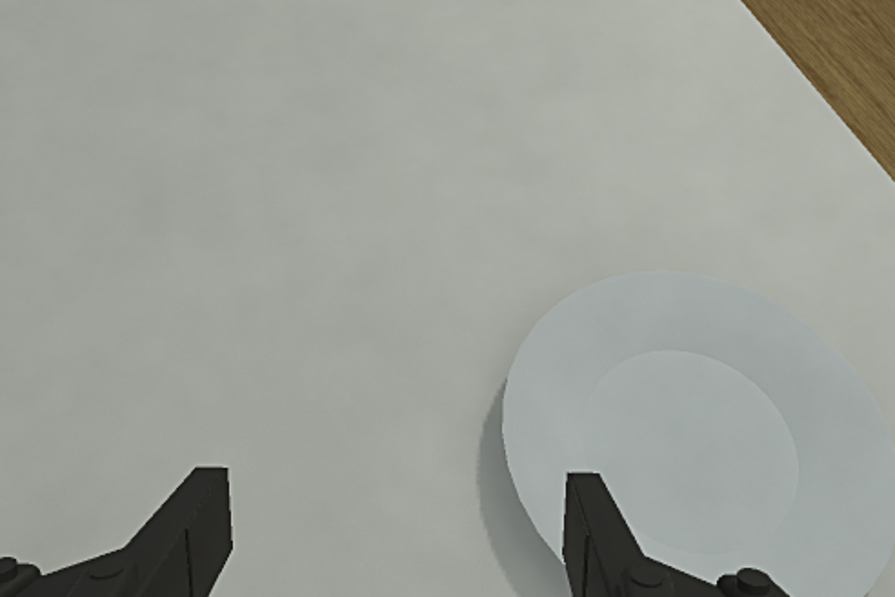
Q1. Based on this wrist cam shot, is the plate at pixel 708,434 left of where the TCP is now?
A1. no

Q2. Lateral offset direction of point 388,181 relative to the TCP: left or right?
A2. Left, judging by the image.

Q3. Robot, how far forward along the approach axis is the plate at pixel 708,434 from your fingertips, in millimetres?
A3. About 191 millimetres.

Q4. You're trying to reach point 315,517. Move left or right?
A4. Going by the photo, left.

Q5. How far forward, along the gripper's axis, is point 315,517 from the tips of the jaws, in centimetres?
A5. Estimated 15.5 centimetres.

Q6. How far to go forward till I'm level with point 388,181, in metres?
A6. 0.295 metres forward.

